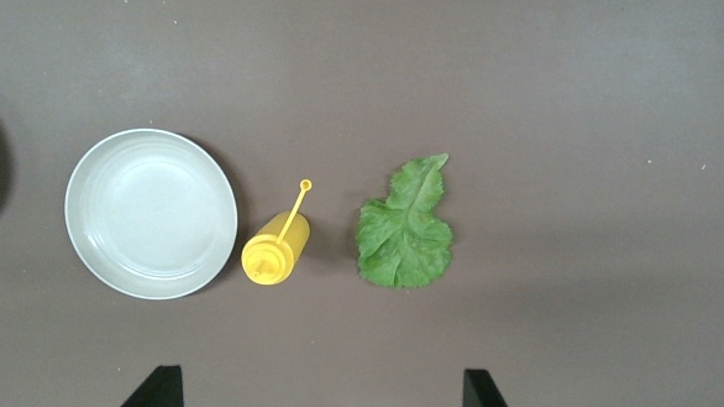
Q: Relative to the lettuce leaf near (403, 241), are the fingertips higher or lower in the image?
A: In the image, the fingertips appear lower than the lettuce leaf near (403, 241).
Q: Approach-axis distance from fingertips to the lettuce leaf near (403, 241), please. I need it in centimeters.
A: 39.2cm ahead.
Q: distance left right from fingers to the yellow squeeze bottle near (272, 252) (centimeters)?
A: Roughly 6.2cm to the left for the yellow squeeze bottle near (272, 252).
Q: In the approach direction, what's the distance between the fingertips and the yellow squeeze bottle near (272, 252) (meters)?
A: About 0.255m along the axis.
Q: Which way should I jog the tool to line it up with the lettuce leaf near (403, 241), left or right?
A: I'd say right.
